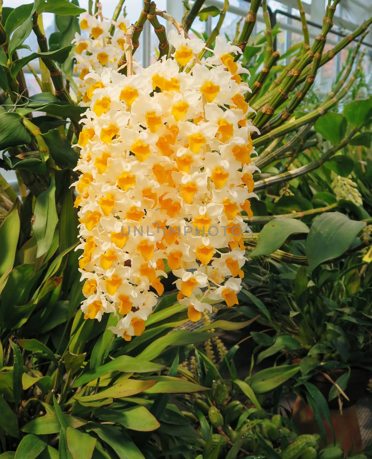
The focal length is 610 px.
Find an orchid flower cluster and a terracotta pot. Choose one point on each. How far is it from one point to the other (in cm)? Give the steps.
Orchid flower cluster: pixel (165, 183), depth ≈ 64.9 cm
Terracotta pot: pixel (339, 424), depth ≈ 118.2 cm
Offset across the image ≈ 53.5 cm
Depth offset = 118.2 − 64.9 = 53.3 cm
Straight-line distance = √(offset across the image² + depth offset²) = √(53.5² + 53.3²) = 75.5 cm
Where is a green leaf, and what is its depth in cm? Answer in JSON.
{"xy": [118, 367], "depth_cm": 82.5}
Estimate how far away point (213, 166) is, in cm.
63.8
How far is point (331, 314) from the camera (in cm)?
121.7
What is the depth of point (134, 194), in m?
0.640
